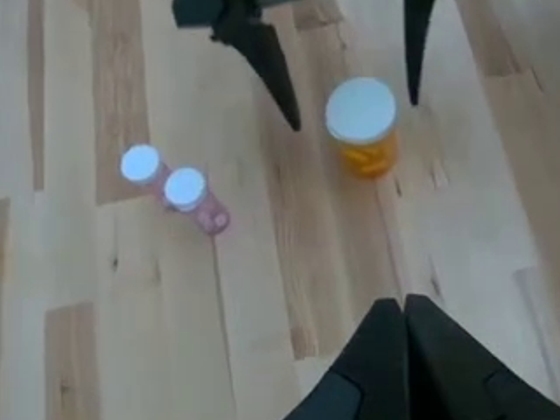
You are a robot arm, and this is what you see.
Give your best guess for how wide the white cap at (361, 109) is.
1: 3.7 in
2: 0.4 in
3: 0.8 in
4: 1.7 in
4
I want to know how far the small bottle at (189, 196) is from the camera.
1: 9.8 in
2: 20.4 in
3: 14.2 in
3
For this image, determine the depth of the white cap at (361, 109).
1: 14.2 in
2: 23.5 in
1
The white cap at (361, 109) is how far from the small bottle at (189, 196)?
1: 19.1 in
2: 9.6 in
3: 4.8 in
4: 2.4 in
3
